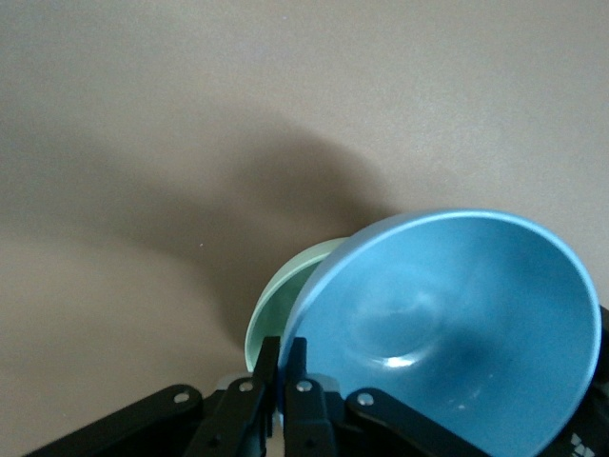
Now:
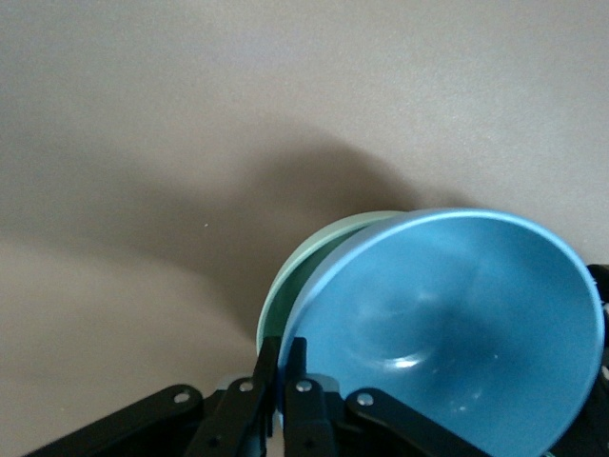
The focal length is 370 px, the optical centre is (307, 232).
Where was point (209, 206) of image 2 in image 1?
[203, 208]
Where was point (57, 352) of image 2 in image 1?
[53, 353]
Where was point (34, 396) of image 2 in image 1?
[30, 397]
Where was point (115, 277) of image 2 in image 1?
[111, 278]
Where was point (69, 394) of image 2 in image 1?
[65, 395]
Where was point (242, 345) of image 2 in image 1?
[235, 343]
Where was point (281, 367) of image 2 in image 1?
on the gripper
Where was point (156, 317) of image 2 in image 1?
[151, 317]
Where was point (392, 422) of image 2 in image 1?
on the gripper
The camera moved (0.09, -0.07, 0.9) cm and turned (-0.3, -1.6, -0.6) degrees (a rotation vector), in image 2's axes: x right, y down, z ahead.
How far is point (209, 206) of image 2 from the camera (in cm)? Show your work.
Same point in image 1: (203, 208)
Lens distortion: small
Without the rotation = (203, 208) rotated by (0.3, 1.6, 0.6) degrees = (214, 205)
Disparity in x = 214 - 209 = 5 px, too small to triangulate
Estimated depth ≈ 21.1 cm
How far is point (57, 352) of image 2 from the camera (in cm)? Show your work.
Same point in image 1: (53, 353)
Lens distortion: small
Without the rotation = (53, 353) rotated by (0.3, 1.6, 0.6) degrees = (67, 346)
Disparity in x = 67 - 57 = 10 px
Pixels from centre = 67 - 307 = -240 px
Depth = (focal length · move right - pixels from centre · move ahead) / disparity = (370 · 0.09 - (-240) · 0.9) / 10 = (33.3 - (-216)) / 10 = 249.3 / 10 = 24.9 cm
